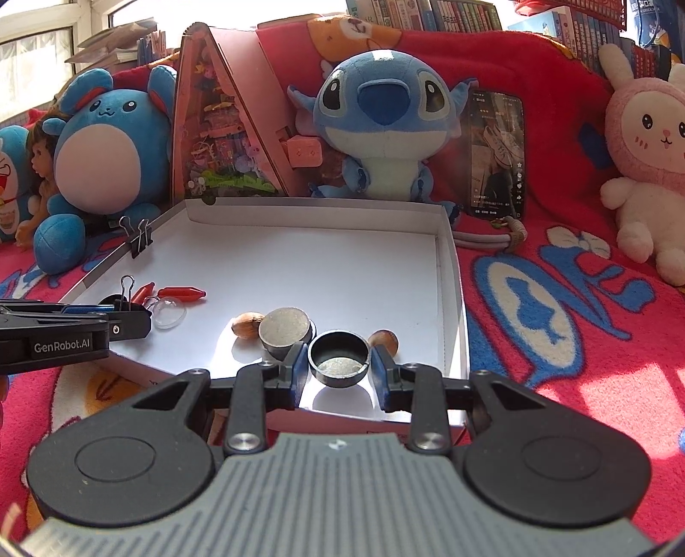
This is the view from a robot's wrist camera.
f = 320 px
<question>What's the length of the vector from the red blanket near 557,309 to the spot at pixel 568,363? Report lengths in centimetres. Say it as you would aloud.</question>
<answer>Six centimetres.</answer>
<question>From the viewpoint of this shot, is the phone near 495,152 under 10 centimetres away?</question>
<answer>No.</answer>
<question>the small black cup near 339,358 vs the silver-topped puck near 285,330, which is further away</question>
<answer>The silver-topped puck.</answer>
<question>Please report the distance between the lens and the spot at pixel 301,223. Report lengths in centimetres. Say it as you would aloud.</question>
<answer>Thirty-three centimetres.</answer>
